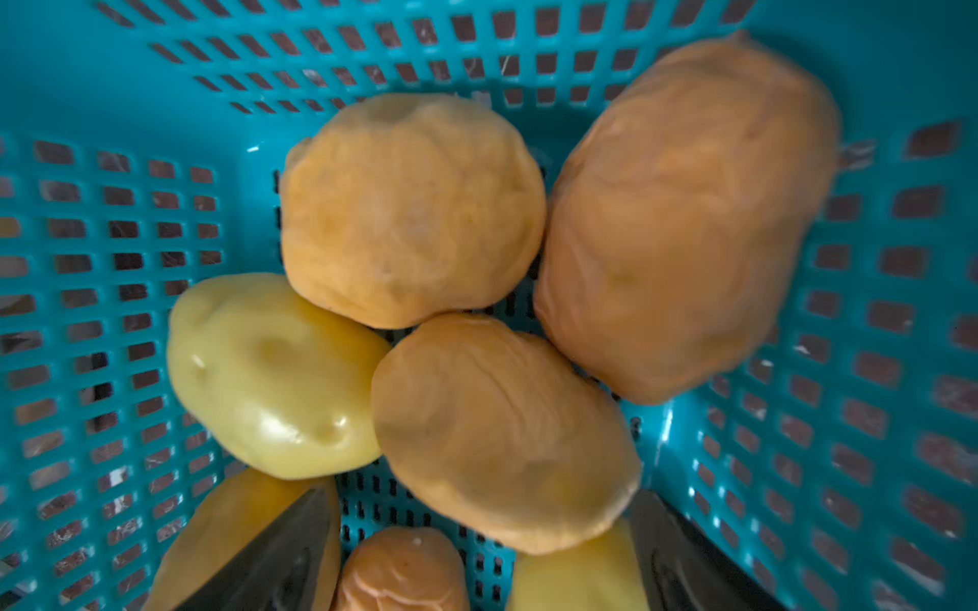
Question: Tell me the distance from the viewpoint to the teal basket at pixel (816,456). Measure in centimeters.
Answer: 8.6 centimeters

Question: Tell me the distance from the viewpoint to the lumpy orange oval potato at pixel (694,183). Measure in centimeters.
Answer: 7.2 centimeters

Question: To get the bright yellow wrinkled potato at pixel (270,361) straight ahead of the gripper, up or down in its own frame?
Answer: up

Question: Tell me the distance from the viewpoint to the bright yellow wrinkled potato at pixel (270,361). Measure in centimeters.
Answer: 11.4 centimeters

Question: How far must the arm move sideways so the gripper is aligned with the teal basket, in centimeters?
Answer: right by 8.5 centimeters

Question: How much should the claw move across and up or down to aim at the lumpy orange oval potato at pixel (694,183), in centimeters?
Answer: right by 4.5 centimeters, then up by 7.8 centimeters

